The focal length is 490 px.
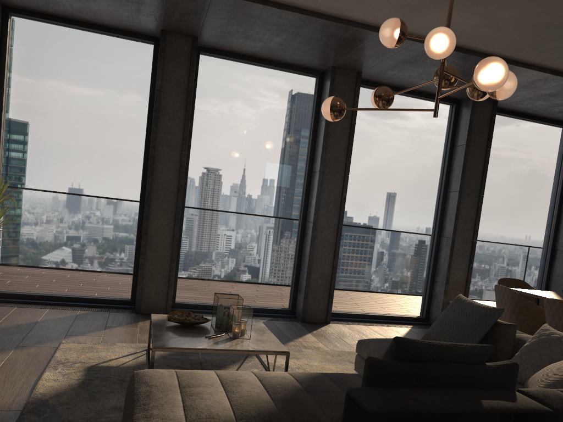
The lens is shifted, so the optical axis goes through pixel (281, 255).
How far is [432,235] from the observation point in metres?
6.51

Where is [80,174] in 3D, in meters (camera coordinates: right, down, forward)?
(-2.17, -0.88, 5.25)

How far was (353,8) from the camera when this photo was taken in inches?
162

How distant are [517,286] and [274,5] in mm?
3989

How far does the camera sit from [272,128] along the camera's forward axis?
18.9 feet

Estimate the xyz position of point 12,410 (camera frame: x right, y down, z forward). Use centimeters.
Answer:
(-150, 87, 271)

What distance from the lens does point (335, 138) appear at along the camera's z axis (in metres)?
5.71

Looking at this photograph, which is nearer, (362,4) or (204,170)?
(362,4)

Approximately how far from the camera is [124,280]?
5.50 metres

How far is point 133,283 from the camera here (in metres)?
5.49

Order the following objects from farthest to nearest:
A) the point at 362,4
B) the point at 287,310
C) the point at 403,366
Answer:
the point at 287,310, the point at 362,4, the point at 403,366

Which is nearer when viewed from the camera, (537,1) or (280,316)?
(537,1)

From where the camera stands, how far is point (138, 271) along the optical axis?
5.49 m

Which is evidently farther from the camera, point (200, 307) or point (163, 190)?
point (200, 307)

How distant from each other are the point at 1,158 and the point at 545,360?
17.2 ft

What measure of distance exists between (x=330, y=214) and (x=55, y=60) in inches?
134

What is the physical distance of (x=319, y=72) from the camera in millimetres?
5794

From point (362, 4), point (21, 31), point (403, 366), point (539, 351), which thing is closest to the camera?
point (403, 366)

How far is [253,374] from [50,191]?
3662 millimetres

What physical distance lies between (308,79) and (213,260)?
2.45 m

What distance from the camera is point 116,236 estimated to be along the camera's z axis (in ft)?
17.8

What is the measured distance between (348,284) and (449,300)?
1.36m

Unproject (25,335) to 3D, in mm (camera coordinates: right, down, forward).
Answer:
(-2152, 671, 4074)
